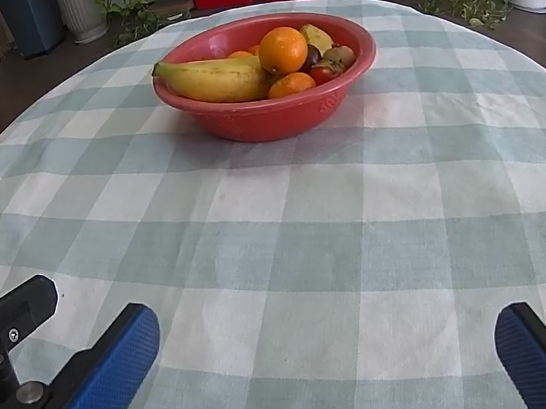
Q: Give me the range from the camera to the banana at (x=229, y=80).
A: ~29.3 cm
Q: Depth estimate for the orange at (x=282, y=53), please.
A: ~29.8 cm
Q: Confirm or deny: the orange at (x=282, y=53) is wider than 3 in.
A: no
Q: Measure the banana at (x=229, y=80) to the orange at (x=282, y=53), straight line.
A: ~4.5 cm
